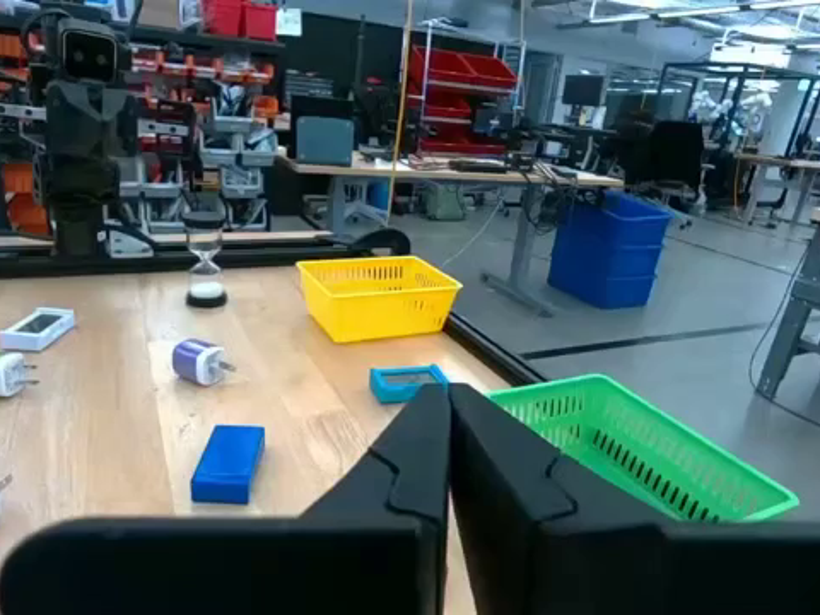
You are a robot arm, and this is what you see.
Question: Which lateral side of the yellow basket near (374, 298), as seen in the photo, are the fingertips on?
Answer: right

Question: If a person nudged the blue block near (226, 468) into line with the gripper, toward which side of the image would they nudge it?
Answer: right

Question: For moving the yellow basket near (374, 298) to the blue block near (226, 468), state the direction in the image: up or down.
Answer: down

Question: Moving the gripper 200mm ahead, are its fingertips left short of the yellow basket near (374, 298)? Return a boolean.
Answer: true

